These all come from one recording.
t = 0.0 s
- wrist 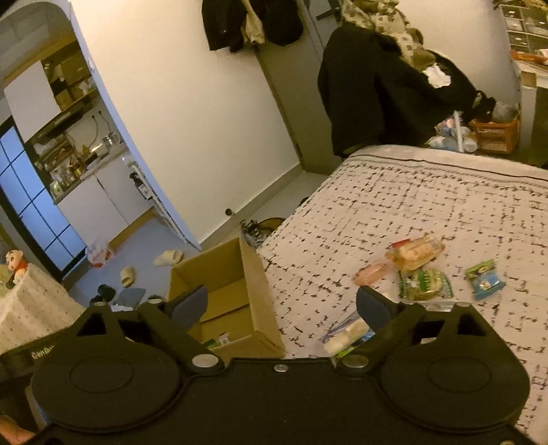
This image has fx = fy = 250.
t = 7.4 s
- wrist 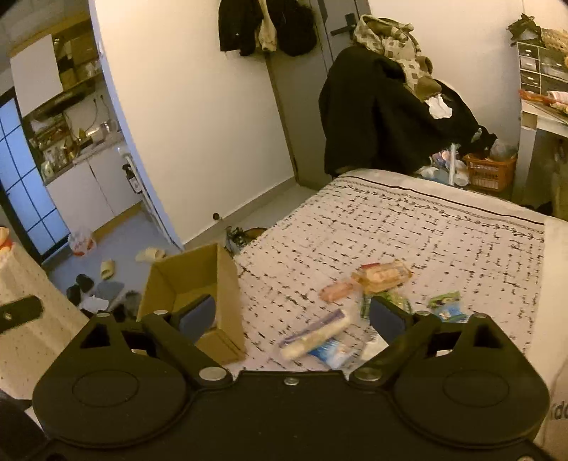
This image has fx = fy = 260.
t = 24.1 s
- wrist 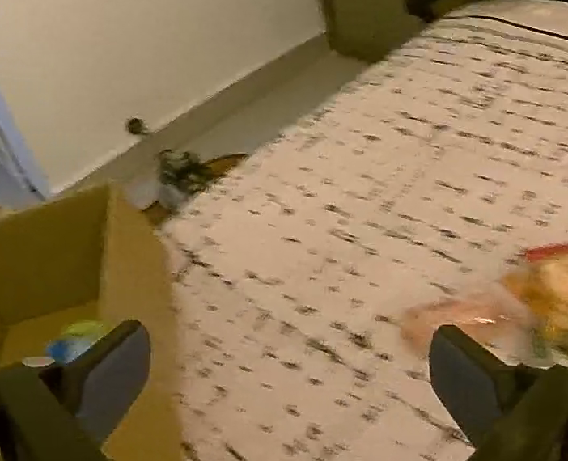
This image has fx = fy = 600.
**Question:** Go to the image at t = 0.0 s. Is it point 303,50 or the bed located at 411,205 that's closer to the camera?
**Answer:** The bed located at 411,205

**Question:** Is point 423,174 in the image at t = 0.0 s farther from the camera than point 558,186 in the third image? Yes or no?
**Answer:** Yes

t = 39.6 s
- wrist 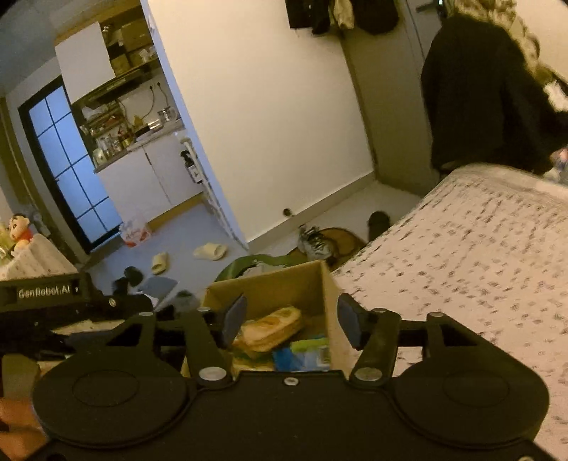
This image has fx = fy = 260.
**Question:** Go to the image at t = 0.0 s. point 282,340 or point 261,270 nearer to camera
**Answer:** Point 282,340

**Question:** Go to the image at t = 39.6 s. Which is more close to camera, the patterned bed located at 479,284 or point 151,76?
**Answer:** The patterned bed located at 479,284

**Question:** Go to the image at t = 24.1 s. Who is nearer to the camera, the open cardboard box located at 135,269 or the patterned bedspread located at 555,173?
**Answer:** The open cardboard box

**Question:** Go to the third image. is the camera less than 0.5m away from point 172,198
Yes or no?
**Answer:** No

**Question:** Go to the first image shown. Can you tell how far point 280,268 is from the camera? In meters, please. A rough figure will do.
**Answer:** ~0.49m

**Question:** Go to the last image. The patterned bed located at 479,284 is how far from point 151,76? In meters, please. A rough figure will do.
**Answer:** ~2.98m

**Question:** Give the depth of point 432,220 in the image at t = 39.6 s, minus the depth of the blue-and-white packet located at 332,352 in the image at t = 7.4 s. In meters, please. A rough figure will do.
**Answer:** 0.09m

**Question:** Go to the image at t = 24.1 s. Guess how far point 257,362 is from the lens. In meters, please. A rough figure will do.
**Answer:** ~0.37m

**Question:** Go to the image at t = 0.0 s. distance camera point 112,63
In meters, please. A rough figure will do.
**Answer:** ~0.88m

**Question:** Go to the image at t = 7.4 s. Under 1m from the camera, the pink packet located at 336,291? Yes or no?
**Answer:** Yes

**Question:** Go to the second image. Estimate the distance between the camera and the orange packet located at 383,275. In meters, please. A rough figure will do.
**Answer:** ~0.40m

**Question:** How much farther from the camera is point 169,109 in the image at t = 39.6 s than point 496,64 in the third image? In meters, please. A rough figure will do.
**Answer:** 1.72m

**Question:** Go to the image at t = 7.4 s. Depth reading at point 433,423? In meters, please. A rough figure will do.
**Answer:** ~0.04m

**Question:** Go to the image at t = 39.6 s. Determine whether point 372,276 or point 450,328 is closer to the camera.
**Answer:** Point 450,328

